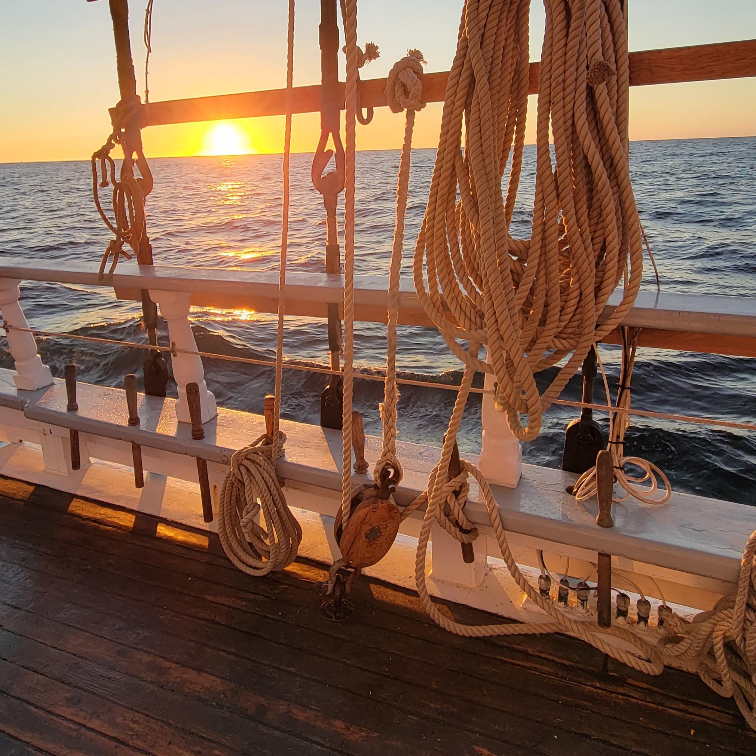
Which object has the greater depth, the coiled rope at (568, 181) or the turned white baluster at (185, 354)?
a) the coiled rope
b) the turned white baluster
b) the turned white baluster

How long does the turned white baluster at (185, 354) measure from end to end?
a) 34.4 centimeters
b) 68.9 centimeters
a) 34.4 centimeters

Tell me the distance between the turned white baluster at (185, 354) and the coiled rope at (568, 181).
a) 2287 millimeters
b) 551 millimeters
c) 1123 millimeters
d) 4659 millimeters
c) 1123 millimeters

